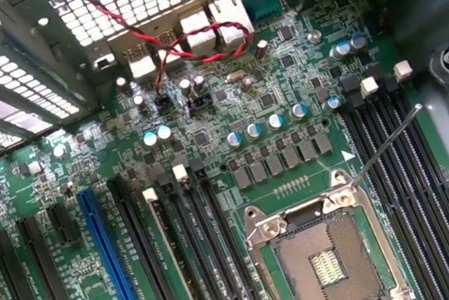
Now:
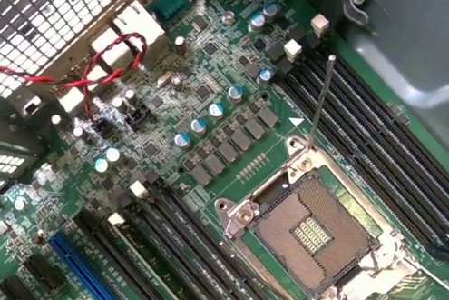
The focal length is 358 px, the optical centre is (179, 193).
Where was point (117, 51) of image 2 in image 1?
[203, 35]
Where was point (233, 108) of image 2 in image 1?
[291, 125]
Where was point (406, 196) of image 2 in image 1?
[430, 260]
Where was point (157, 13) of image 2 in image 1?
[248, 10]
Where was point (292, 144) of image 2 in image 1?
[336, 176]
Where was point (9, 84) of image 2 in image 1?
[93, 33]
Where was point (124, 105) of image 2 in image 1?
[189, 89]
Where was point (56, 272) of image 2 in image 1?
[73, 226]
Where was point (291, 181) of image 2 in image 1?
[325, 211]
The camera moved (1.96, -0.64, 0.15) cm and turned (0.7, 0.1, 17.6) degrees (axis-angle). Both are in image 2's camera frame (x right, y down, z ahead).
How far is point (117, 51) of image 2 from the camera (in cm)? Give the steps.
Same point in image 1: (203, 35)
Lens distortion: small
With the camera's turn undone = (203, 35) rotated by (-0.7, -0.1, -17.6) degrees = (154, 40)
Parallax in x = 154 - 117 = 37 px
Pixels from centre = 154 - 179 = -25 px
Depth = (focal length · move right - pixels from centre · move ahead) / parallax = (358 · 1.96 - (-25) · 0.15) / 37 = (701.68 - (-3.75)) / 37 = 705.43 / 37 = 19.1 cm
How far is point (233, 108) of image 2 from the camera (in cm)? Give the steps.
Same point in image 1: (291, 125)
Lens distortion: small
With the camera's turn undone = (291, 125) rotated by (-0.7, -0.1, -17.6) degrees = (265, 99)
Parallax in x = 265 - 233 = 32 px
Pixels from centre = 265 - 179 = 86 px
Depth = (focal length · move right - pixels from centre · move ahead) / parallax = (358 · 1.96 - 86 · 0.15) / 32 = (701.68 - 12.9) / 32 = 688.78 / 32 = 21.5 cm
